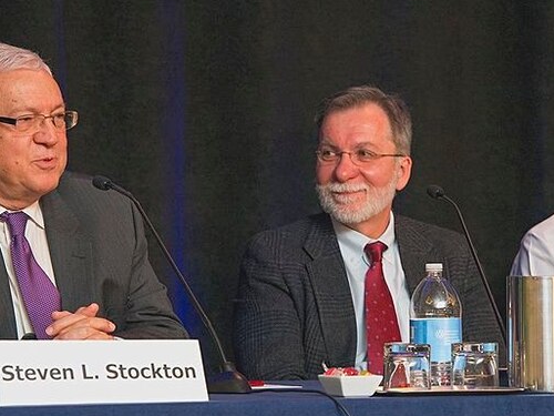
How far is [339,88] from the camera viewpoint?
310 inches

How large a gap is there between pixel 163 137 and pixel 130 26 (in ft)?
1.07

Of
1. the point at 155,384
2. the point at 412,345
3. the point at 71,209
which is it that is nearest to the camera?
the point at 155,384

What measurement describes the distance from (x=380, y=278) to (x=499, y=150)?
69.6 inches

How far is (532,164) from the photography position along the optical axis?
8351 millimetres

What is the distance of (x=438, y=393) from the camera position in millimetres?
4155

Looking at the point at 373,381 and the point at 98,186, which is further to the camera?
the point at 98,186

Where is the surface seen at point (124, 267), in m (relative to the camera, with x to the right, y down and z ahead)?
(-0.35, 0.14, 6.16)

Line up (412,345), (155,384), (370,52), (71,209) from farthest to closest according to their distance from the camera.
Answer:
(370,52) → (71,209) → (412,345) → (155,384)

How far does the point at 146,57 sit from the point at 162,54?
2.6 inches

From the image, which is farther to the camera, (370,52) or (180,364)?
(370,52)

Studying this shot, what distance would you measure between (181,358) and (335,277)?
2624 millimetres

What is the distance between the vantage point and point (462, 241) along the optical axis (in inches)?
279

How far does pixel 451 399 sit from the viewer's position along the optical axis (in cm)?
405

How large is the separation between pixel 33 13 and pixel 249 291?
1.04 m

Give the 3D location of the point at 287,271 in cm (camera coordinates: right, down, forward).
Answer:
(3, 15, 659)

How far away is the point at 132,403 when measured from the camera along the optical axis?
377 centimetres

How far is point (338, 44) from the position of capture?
791 cm

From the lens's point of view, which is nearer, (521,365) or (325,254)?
(521,365)

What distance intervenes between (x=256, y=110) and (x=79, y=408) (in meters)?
4.04

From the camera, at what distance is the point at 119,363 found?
386 cm

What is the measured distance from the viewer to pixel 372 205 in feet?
22.2

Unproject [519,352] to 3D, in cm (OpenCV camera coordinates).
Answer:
(40, 24, 443)
